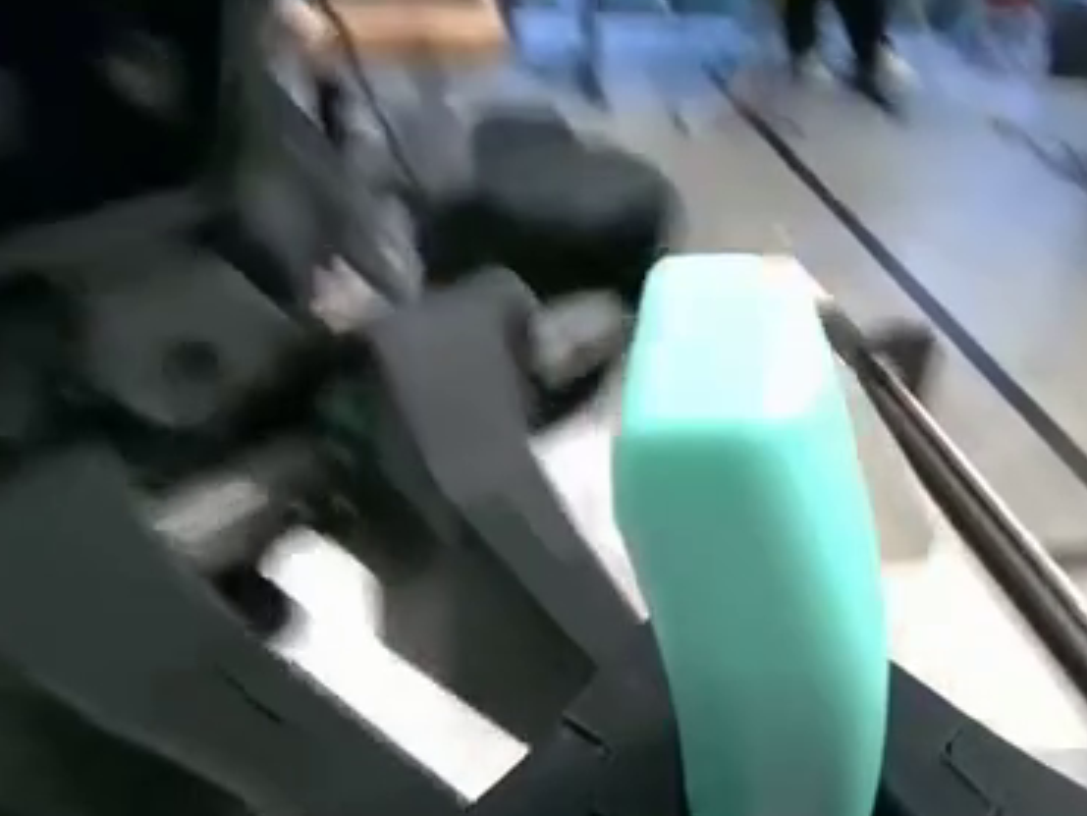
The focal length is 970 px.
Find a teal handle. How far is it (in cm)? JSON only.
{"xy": [752, 737], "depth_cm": 6.3}
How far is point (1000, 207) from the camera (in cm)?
338.3
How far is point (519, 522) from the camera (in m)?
0.121
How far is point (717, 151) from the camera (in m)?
3.634
